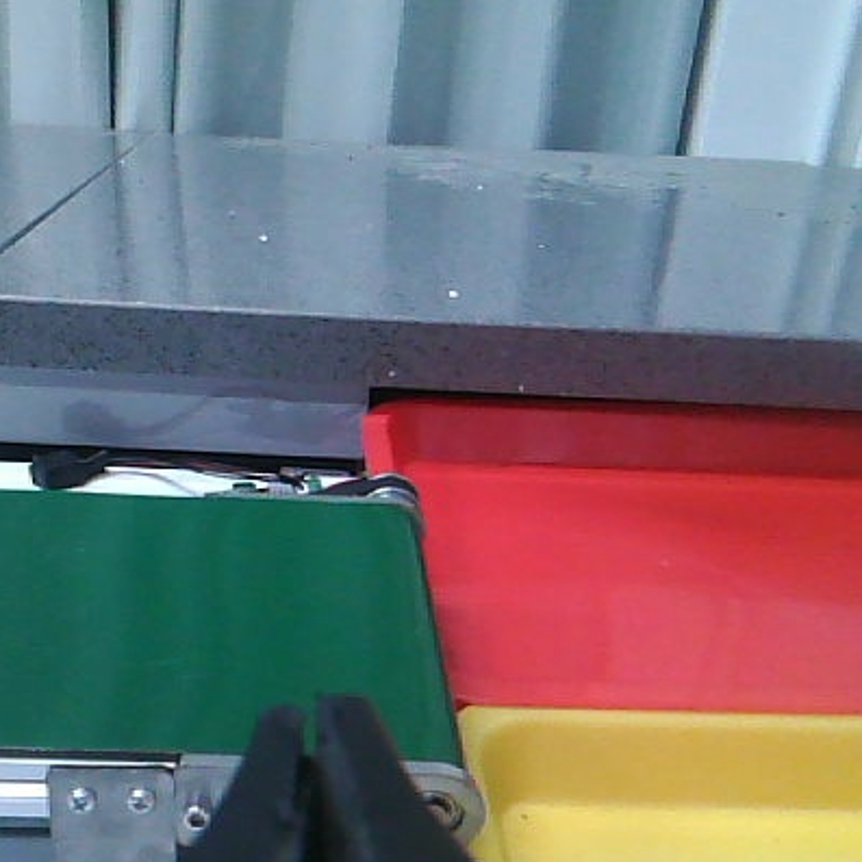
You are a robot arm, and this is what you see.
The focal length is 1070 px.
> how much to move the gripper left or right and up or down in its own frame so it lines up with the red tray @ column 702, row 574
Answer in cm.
It's 17.9 centimetres to the right and 13.9 centimetres down in the gripper's frame.
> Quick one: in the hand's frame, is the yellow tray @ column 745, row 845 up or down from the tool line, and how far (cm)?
The gripper should go 15.9 centimetres down.
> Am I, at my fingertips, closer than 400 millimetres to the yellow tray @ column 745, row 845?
Yes
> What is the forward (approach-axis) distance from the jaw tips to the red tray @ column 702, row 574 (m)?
Close to 0.357 metres.
